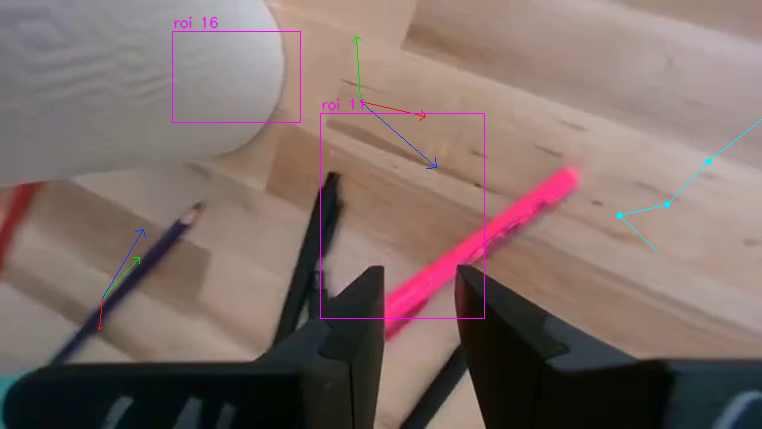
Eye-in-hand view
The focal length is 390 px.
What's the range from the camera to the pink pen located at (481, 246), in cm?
17.5 cm
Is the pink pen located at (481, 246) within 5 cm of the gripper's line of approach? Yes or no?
Yes
